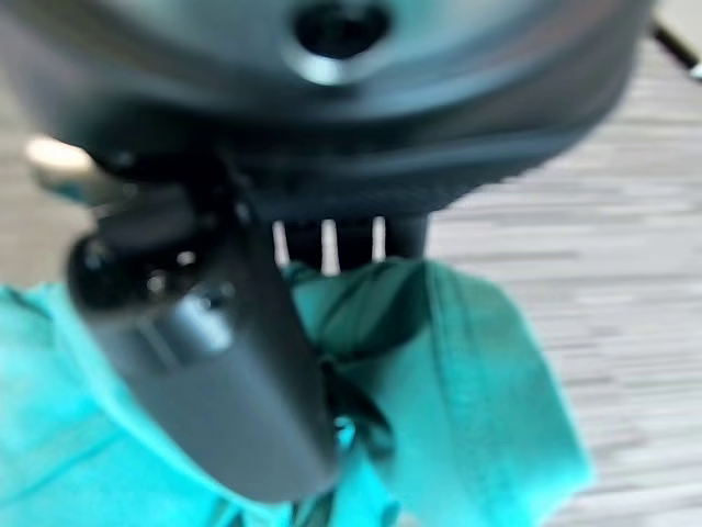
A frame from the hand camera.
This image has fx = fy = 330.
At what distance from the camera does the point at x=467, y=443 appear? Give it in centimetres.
approx. 9 centimetres
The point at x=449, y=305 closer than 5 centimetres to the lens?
nope
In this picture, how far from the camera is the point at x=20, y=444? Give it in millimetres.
approx. 105 millimetres
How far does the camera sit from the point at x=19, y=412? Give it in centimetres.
approx. 11 centimetres
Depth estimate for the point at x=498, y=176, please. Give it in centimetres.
approx. 6 centimetres
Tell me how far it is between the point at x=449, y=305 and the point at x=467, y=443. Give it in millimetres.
approx. 36 millimetres
